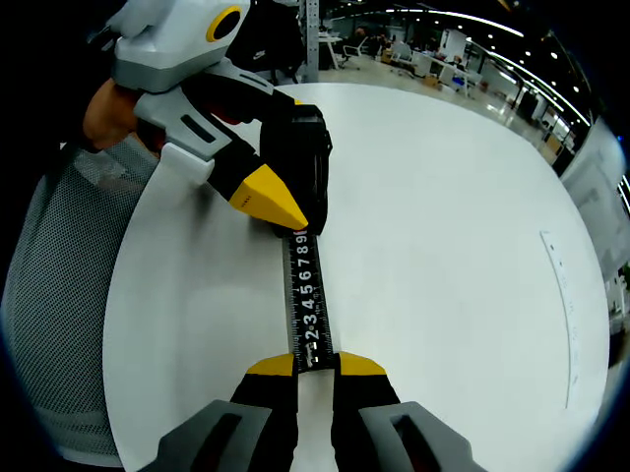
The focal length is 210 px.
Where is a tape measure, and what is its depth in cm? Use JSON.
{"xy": [309, 328], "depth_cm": 11.7}
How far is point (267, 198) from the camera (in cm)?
10.9
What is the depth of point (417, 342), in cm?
12.3
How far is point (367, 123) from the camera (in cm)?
23.5
